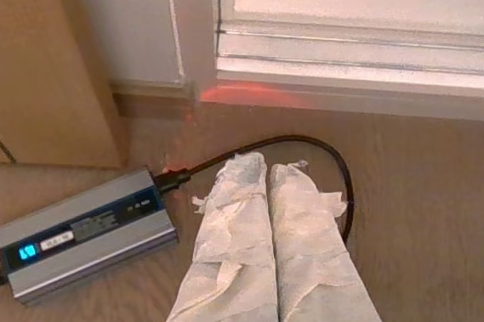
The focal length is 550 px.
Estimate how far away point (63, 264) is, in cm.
72.3
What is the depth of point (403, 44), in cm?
81.7
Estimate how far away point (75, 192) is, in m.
0.82
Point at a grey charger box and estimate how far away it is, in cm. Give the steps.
Pixel: (107, 226)
Edge pixels: (3, 269), (162, 201)
Apparent span = √((162 - 3)² + (269 - 201)²) = 173 px
Physical span ≈ 22.6 cm
Distance = focal length × physical span / apparent span = 550 × 22.6 / 173 = 71.8 cm
